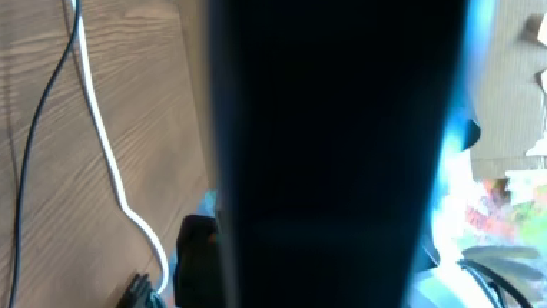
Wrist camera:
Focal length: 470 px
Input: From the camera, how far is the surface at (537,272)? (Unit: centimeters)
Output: I'd say 113.8 centimeters.
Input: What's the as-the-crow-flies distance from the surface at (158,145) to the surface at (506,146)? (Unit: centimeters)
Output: Best guess: 74.6 centimeters.
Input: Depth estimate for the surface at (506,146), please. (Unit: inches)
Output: Estimated at 40.1 inches.
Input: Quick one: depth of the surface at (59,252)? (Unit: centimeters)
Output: Looks like 52.6 centimeters.
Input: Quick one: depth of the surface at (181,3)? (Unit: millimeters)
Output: Looks like 942 millimeters.
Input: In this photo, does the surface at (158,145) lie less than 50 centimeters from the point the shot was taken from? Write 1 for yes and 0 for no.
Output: 0
